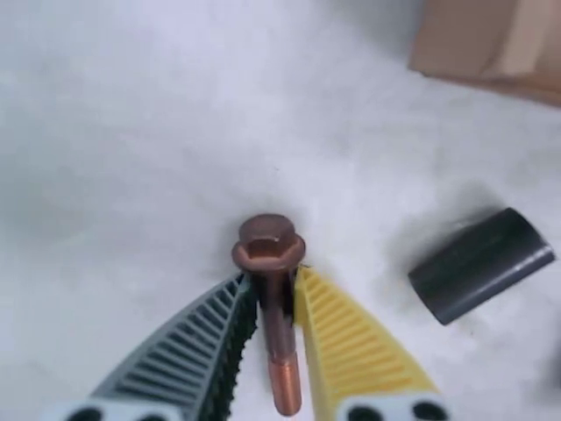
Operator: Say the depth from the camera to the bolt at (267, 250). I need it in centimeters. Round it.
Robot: Approximately 11 centimeters
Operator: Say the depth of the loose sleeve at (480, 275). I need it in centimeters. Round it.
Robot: Approximately 11 centimeters
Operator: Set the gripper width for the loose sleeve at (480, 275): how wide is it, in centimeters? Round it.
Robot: Approximately 2 centimeters
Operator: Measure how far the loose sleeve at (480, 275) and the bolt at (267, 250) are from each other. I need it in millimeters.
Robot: Approximately 57 millimeters
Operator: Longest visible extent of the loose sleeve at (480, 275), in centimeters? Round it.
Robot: Approximately 3 centimeters
